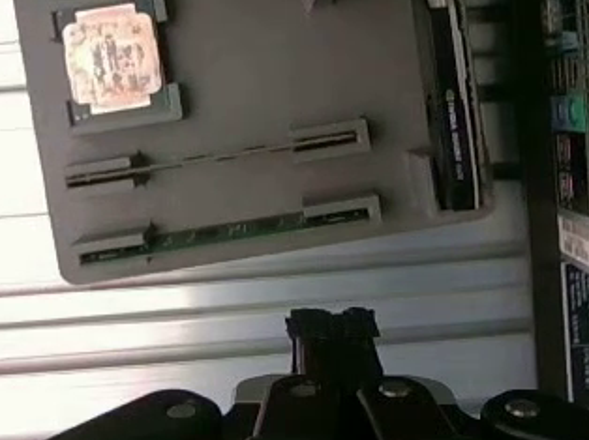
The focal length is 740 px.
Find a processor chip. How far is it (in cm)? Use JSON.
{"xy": [109, 47], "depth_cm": 34.6}
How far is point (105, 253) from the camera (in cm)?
34.4
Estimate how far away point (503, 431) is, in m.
0.10
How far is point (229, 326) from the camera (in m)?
0.37
